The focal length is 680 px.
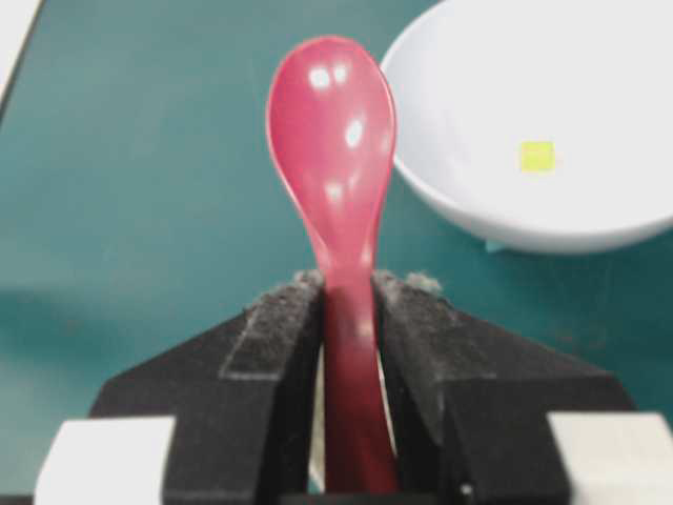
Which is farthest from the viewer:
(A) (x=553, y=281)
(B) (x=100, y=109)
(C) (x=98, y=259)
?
(B) (x=100, y=109)

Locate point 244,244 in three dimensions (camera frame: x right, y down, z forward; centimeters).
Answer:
(-4.6, -1.0, 35.5)

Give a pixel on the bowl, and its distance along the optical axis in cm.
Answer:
[589,84], 33.8 cm

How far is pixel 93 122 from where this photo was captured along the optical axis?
0.425 meters

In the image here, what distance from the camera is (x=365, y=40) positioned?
0.428 metres

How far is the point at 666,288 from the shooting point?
0.299 m

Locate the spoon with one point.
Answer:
[330, 136]

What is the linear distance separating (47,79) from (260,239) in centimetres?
21.0

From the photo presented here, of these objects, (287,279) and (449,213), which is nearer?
(449,213)

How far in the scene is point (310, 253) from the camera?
13.56 inches

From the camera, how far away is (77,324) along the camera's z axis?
13.66 inches

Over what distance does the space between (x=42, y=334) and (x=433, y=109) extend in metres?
0.226

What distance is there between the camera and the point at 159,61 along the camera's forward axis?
1.462 ft

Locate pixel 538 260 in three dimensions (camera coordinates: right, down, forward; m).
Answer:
(0.096, -0.002, 0.319)

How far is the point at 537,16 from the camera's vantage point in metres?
0.340

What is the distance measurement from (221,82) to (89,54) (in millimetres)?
103

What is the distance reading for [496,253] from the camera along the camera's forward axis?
325mm

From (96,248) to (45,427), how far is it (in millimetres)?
100

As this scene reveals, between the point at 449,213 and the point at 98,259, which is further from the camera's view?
the point at 98,259
